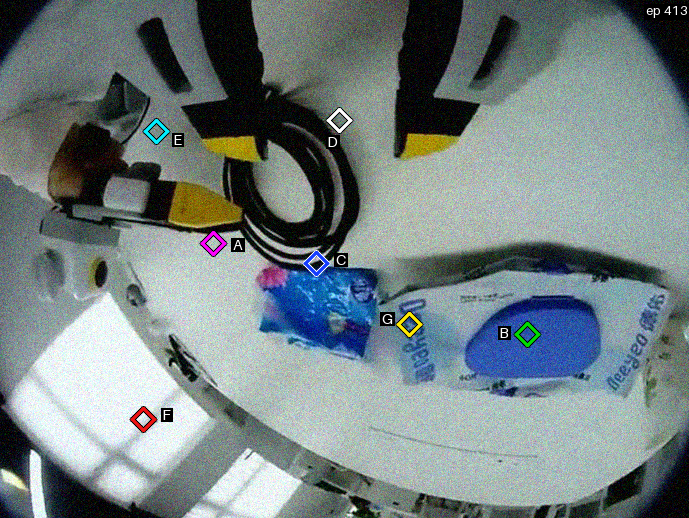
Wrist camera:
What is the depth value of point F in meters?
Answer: 1.390
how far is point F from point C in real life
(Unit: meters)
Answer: 2.661
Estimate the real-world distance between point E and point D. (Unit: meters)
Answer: 0.274
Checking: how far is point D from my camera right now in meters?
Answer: 0.132
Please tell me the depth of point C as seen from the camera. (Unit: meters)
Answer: 0.187
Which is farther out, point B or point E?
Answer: point E
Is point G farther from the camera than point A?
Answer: nope
